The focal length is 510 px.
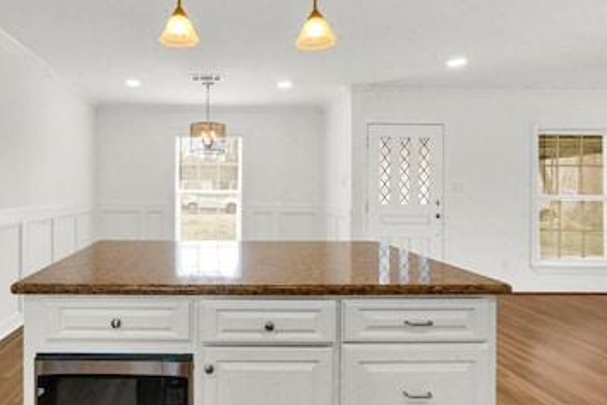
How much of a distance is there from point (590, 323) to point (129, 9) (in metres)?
4.93

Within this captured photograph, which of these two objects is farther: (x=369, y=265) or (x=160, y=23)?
(x=160, y=23)

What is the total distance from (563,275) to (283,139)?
152 inches

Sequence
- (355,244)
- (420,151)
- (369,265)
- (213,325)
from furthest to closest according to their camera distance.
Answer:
(420,151) > (355,244) > (369,265) > (213,325)

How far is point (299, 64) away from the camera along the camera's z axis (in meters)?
4.93

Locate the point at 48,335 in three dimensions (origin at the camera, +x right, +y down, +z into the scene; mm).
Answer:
(-849, 445, 1579)

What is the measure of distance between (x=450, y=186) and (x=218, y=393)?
17.0ft

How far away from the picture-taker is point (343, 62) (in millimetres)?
4927

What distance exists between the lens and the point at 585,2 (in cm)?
361

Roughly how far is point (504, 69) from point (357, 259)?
3938 millimetres

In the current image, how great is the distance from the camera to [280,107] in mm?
7383

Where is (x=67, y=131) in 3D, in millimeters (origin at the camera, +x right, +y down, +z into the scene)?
(-2774, -837, 5538)

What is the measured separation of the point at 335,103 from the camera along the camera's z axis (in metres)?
6.93

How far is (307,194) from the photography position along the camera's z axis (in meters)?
7.56

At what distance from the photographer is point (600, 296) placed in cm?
664

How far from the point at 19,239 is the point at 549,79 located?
5738mm

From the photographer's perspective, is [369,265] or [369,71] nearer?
[369,265]

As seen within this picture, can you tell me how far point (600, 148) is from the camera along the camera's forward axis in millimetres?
6869

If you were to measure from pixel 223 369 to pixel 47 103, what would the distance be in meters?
4.17

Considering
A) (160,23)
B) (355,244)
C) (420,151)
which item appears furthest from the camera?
(420,151)

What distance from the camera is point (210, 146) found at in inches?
206

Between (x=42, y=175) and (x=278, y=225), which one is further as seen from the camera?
(x=278, y=225)

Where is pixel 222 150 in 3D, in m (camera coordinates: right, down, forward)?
(-0.91, -0.57, 5.42)
